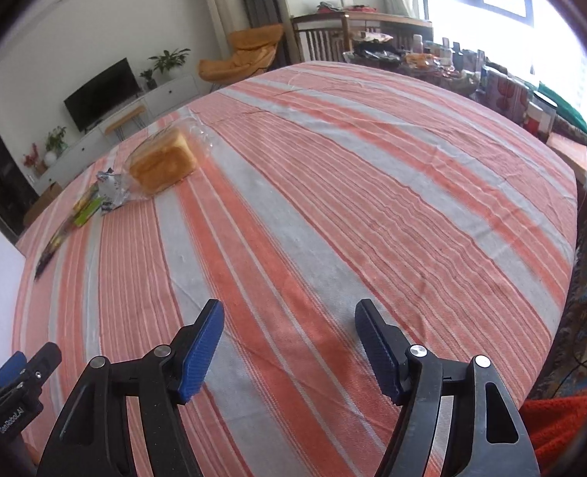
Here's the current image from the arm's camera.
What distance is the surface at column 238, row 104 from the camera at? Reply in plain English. About 0.375m from the camera.
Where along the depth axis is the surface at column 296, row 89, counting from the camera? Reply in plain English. About 0.373m.
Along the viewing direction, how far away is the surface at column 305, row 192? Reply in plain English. It's roughly 0.189m from the lens.
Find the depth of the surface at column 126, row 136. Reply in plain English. Depth: 1.939m.
